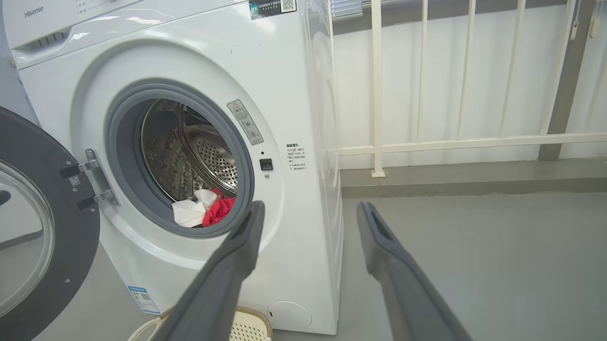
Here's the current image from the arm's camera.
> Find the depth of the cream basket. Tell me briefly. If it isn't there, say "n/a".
488 millimetres or so.
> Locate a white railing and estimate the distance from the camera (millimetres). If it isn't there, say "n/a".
(424,145), 1064 millimetres
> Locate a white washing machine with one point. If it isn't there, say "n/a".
(284,76)
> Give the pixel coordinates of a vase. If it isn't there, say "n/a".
n/a
